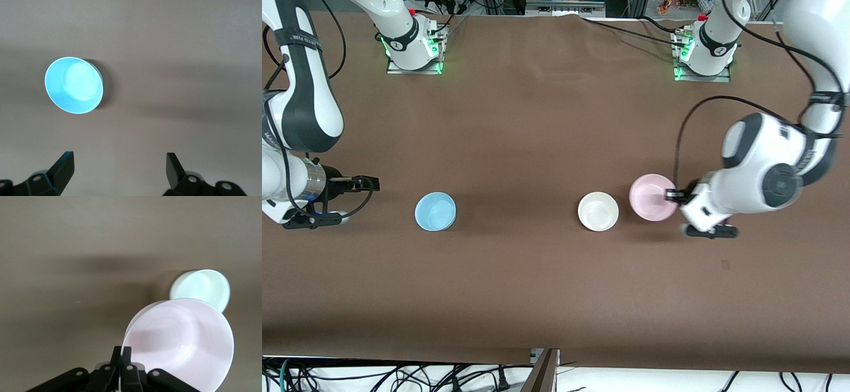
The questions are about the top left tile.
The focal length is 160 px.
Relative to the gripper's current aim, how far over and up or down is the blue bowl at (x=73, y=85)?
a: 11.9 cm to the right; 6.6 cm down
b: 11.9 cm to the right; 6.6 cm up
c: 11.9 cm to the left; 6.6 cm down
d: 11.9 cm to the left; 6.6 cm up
d

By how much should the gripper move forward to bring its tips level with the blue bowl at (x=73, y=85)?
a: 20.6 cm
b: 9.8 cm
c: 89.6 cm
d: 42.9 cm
a

